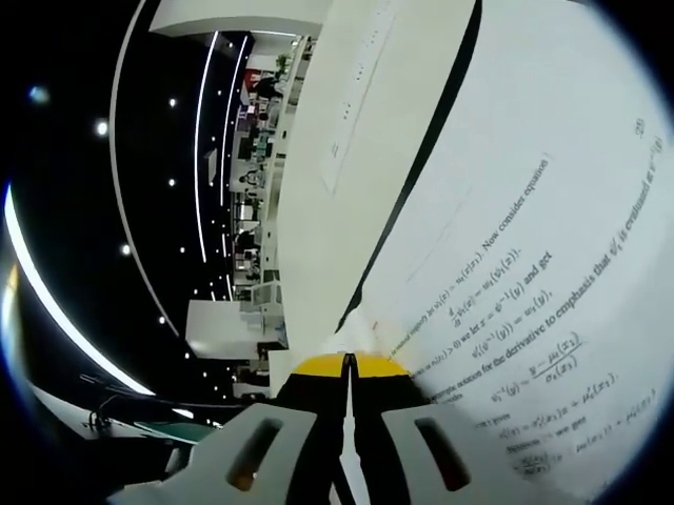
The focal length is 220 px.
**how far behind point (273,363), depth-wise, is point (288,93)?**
around 226 millimeters

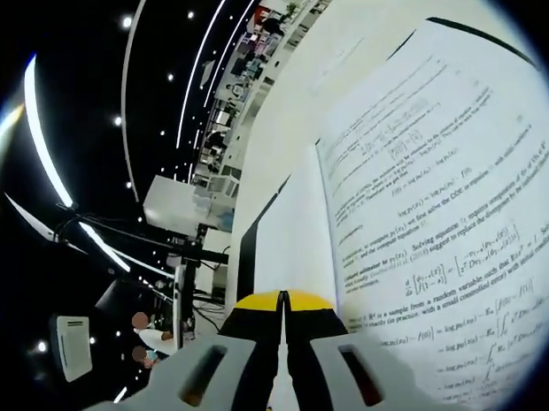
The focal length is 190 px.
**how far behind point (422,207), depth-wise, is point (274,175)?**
around 263 millimeters

